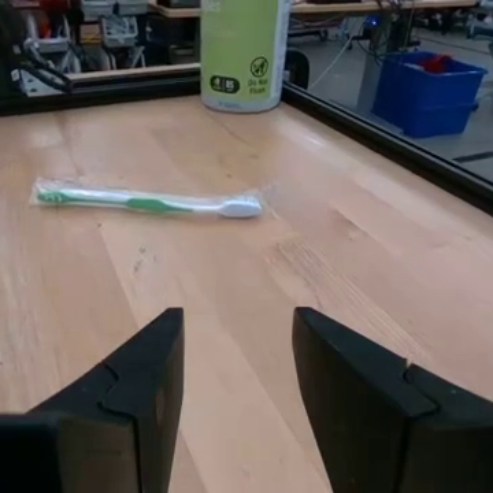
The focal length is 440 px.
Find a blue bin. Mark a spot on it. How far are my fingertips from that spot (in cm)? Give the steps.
Where the fingertips would meet: at (237, 323), depth ≈ 10.9 cm
Blue bin: at (426, 102), depth ≈ 248.2 cm
Ahead = object depth − fingertip depth = 248.2 − 10.9 = 237.3 cm
Right of the fingertips ≈ 130.0 cm
Down from the fingertips ≈ -84.4 cm
Distance = √(ahead² + right² + down²) = √(237.3² + 130.0² + (-84.4)²) = 283.4 cm
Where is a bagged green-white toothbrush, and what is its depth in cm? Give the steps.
Location: (51, 192)
Edges: (33, 192), (262, 207)
Size in pixels = √((262 − 33)² + (207 − 192)²) = 229 px
Real size ≈ 19.8 cm
Distance from the camera = focal length × real size ÷ size in pixels = 440 × 19.8 ÷ 229 = 38.0 cm
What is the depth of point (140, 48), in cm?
198.0
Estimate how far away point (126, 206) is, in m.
0.369
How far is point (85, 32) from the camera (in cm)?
192.5
